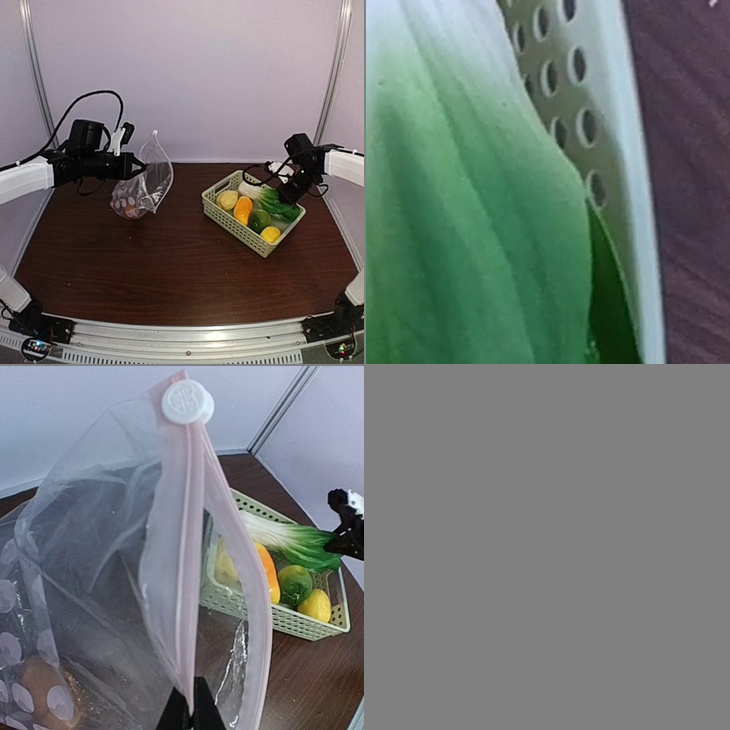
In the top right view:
**Is the basket at (626, 170) nearer the camera than the bok choy at (419, 258), or is it the reverse?**
the bok choy

**Is the surface at (568, 334) at less than 20 centimetres from the camera? (yes/no)**
yes

**Check whether the distance from the camera to the surface at (635, 264) exceeds 8 centimetres. (yes/no)**
yes

**distance from the bok choy at (419, 258) to the surface at (727, 350), in cm?**
roughly 19.2 centimetres

